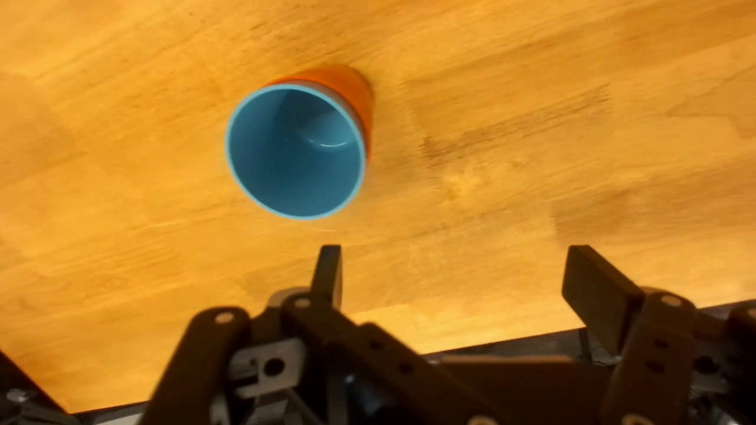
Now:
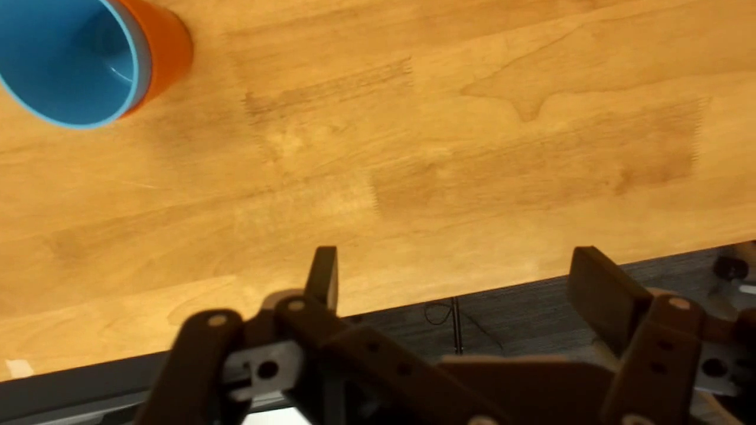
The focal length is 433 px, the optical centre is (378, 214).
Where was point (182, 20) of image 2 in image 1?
[363, 75]
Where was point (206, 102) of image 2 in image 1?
[384, 150]
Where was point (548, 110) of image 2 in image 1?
out of view
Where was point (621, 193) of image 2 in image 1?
out of view
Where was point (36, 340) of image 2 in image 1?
hidden
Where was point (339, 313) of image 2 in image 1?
[510, 335]
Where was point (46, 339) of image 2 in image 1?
hidden
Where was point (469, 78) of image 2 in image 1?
[679, 99]
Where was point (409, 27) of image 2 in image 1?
[610, 52]
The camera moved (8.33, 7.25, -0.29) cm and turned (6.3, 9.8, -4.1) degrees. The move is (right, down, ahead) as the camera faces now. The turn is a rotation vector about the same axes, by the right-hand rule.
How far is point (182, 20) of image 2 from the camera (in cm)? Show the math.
In image 1: (363, 75)
Lens distortion: small
Corrected for the turn = (363, 75) rotated by (-6.3, -9.8, 4.1) degrees = (297, 121)
Disparity in x = 297 - 182 = 115 px
Pixels from centre = 297 - 378 = -81 px
Depth = (focal length * move right - pixels from centre * move ahead) / disparity = (433 * 8.33 - (-81) * (-0.29)) / 115 = (3606.89 - 23.49) / 115 = 3583.4 / 115 = 31.2 cm
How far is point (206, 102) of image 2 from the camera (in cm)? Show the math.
In image 1: (384, 150)
Lens distortion: small
Corrected for the turn = (384, 150) rotated by (-6.3, -9.8, 4.1) degrees = (313, 196)
Disparity in x = 313 - 206 = 107 px
Pixels from centre = 313 - 378 = -65 px
Depth = (focal length * move right - pixels from centre * move ahead) / disparity = (433 * 8.33 - (-65) * (-0.29)) / 107 = (3606.89 - 18.85) / 107 = 3588.04 / 107 = 33.5 cm
